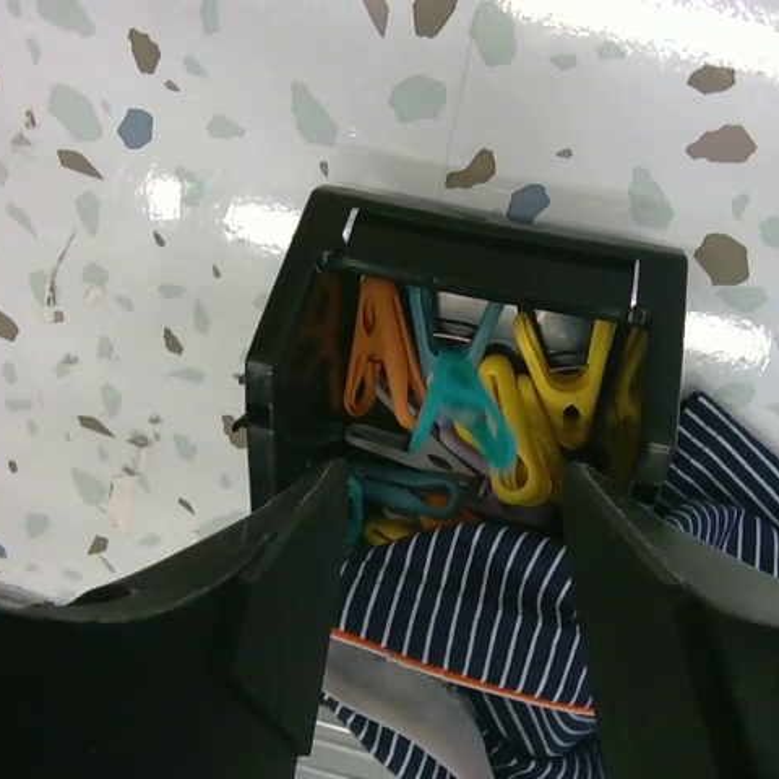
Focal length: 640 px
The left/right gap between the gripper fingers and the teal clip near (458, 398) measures 0.1 centimeters right.
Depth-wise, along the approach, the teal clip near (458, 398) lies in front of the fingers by 7.1 centimeters.
